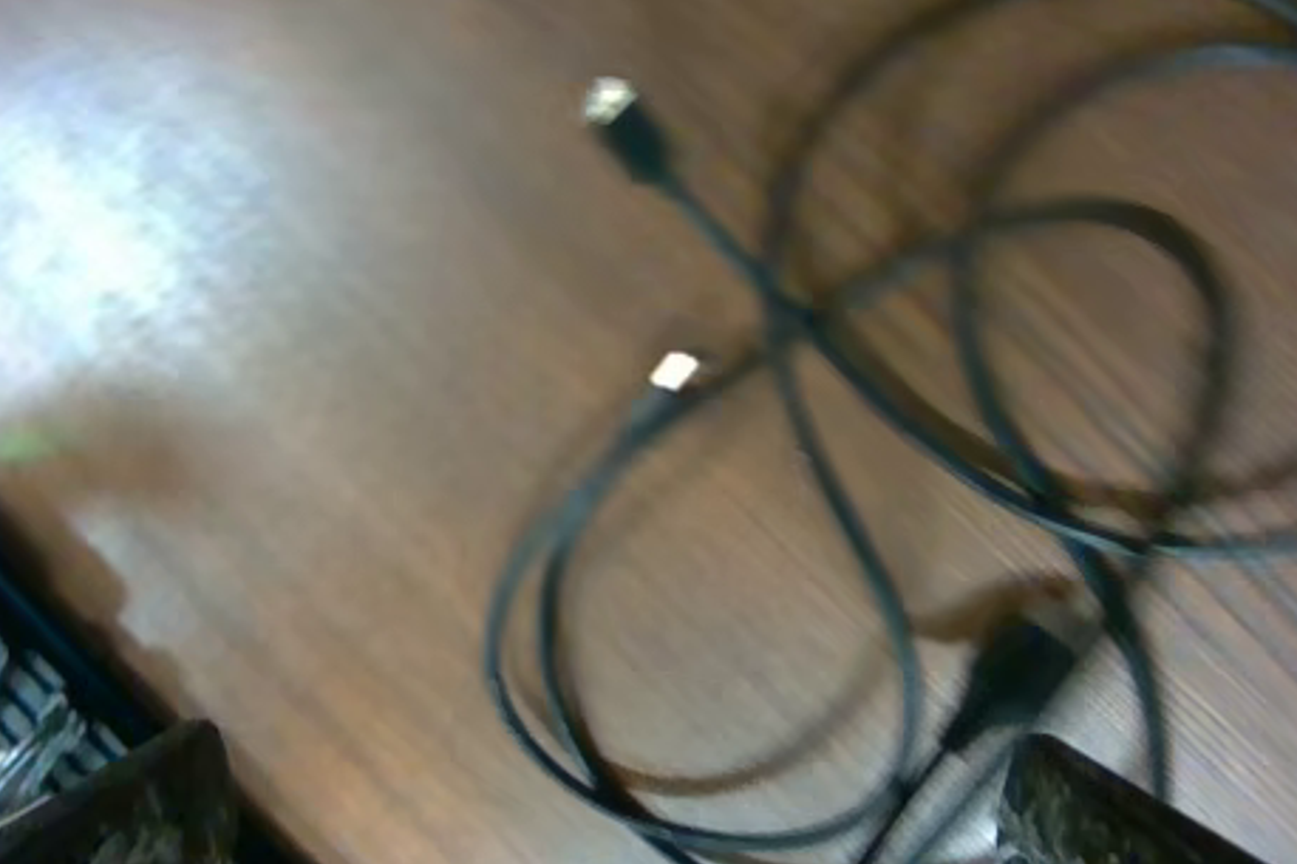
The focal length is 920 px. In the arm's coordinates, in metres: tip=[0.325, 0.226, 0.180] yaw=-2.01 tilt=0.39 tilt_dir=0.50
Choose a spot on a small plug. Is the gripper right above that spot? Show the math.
Small plug: pixel (621, 120)
Spot straight below the gripper: (831, 447)
Error right in the image ≈ -0.065 m
Error up in the image ≈ 0.093 m
Image right, in the arm's axes = (cos(yaw), sin(yaw)) = (cos(-2.01), sin(-2.01)) = (-0.425, -0.905)
Image up, in the arm's axes = (-sin(yaw), cos(yaw)) = (0.905, -0.425)
Move = error right * image right + error up * image up = -0.065 * (-0.425, -0.905) + 0.093 * (0.905, -0.425) = (0.112, 0.019) m
Goal = tip + move = (0.325, 0.226) + (0.112, 0.019) = (0.437, 0.245) m
Length of the move = sqrt(0.112^2 + 0.019^2) = 0.114 m
Lined up (within 0.02 m)? 0.114 >= 0.02, so no
